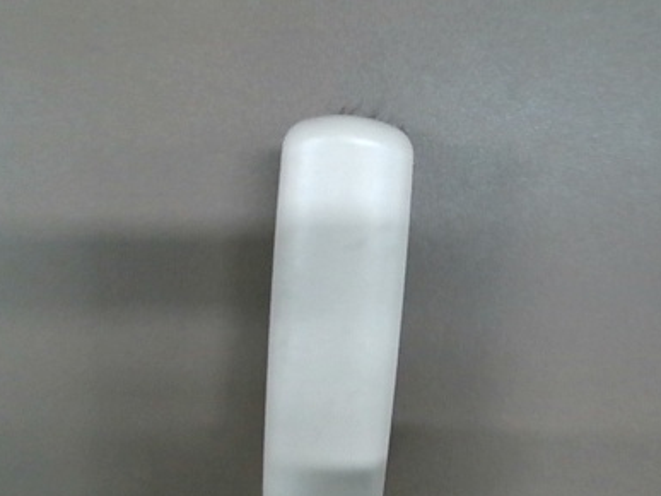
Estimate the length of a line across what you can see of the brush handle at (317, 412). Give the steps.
Actual size ≈ 3.7 cm
Opposite edges: (267, 409), (389, 418)
Size in pixels = √((389 − 267)² + (418 − 409)²) = 122 px
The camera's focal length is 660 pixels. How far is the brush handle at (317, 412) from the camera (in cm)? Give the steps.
Distance = focal length × actual size ÷ size in pixels = 660 × 3.7 ÷ 122 = 20.0 cm
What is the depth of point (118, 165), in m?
0.233
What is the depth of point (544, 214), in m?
0.235
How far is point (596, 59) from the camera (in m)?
0.227
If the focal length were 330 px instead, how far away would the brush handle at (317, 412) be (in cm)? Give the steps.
Distance = focal length × actual size ÷ size in pixels = 330 × 3.7 ÷ 122 = 10.0 cm
